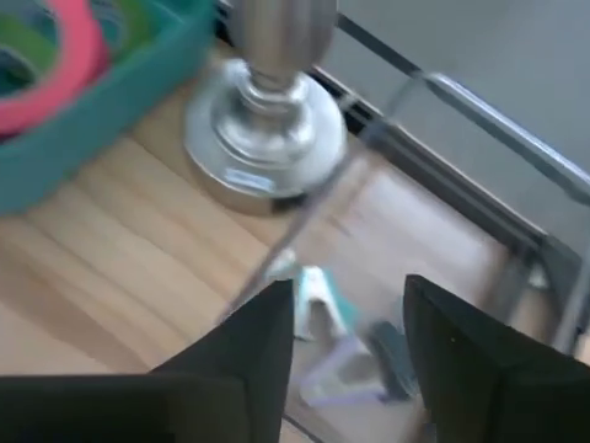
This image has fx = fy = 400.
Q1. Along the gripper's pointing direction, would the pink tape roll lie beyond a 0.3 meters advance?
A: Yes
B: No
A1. B

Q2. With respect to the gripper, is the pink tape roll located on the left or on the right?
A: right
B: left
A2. B

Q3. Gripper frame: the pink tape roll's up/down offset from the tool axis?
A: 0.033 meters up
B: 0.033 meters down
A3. A

